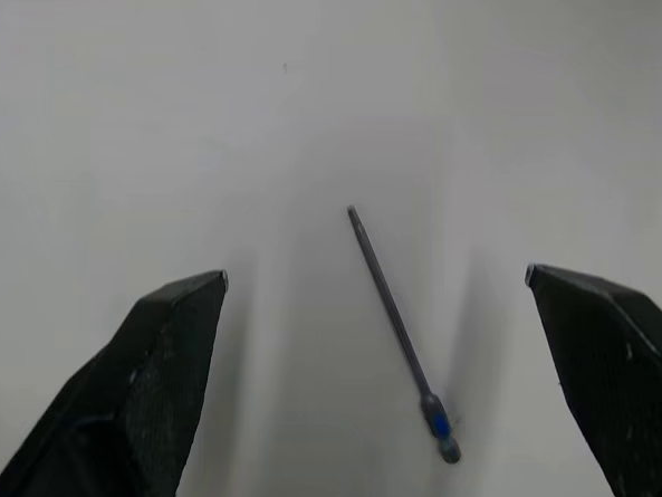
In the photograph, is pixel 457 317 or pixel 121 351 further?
pixel 457 317

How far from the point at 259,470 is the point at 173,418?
7.6 centimetres

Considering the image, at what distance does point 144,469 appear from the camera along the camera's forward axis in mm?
62

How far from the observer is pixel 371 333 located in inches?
5.64

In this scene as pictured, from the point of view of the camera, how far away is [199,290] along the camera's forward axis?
86mm

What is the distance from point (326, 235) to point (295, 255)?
12mm

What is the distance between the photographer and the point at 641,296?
72 millimetres

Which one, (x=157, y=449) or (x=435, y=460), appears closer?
(x=157, y=449)

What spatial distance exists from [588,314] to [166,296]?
2.96 inches

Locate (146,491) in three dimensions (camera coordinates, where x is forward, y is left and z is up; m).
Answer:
(0.063, 0.027, -0.035)

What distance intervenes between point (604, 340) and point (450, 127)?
9.6 centimetres

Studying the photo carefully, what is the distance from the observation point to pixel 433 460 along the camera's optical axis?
0.142m

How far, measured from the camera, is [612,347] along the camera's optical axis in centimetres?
7.0

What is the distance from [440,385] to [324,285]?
0.051m

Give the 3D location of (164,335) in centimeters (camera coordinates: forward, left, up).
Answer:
(6.9, 2.6, -1.4)

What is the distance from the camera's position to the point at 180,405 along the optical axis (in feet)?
0.246

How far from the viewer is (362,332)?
143 mm

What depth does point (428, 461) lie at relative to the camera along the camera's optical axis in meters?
0.142

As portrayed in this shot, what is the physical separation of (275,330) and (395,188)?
2.40 inches

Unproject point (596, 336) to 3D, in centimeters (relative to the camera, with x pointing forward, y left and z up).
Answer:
(7.4, -4.6, -1.5)
